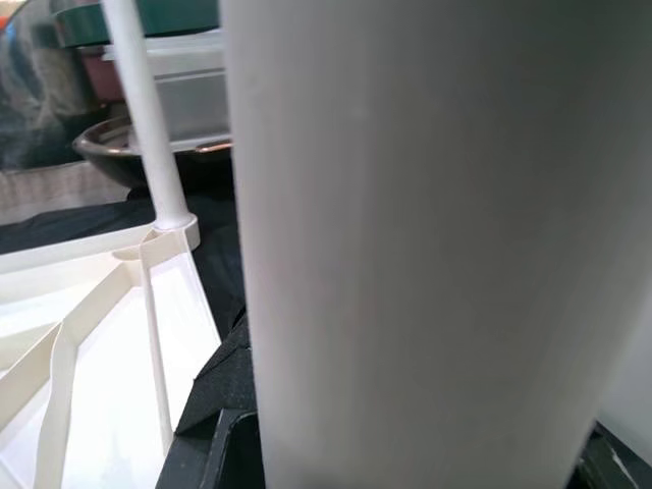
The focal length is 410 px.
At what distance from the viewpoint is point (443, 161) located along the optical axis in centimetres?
4.7

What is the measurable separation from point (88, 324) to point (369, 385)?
0.273 metres

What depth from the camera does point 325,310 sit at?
0.054 meters

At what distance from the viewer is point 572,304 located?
2.02 inches

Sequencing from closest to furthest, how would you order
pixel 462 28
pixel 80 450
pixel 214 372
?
pixel 462 28 → pixel 214 372 → pixel 80 450

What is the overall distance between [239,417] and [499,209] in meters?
0.047

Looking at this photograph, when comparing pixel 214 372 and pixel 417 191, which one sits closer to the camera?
pixel 417 191

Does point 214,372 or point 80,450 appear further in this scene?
point 80,450

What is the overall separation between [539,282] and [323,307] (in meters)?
0.027

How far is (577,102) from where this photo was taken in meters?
0.046

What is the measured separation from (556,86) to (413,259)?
0.025m

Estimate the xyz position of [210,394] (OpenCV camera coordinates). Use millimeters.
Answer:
(-19, 25, 66)

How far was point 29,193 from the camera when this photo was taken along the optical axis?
1.636 ft

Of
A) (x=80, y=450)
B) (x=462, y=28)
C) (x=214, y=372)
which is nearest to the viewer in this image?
(x=462, y=28)

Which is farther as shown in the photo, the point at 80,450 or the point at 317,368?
the point at 80,450

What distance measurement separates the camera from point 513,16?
0.043 meters

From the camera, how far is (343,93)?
4.8 centimetres

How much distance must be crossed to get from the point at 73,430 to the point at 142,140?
0.230 m

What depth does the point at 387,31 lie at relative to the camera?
0.148 ft

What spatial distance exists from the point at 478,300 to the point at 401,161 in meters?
0.019

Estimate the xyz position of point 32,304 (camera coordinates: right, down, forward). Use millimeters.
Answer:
(-219, 46, 306)

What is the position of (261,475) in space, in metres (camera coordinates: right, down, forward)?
(-0.010, 0.036, 0.064)

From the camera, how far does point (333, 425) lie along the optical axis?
0.060 metres
